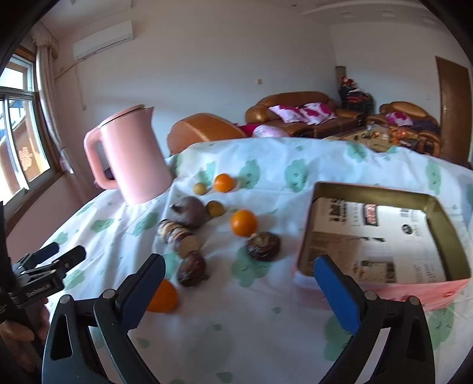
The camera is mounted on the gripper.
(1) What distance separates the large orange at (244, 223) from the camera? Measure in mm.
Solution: ~223 mm
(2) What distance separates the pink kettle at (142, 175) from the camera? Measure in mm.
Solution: ~358 mm
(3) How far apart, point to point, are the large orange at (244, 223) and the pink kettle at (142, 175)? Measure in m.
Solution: ~0.273 m
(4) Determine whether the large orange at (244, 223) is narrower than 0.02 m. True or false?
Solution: false
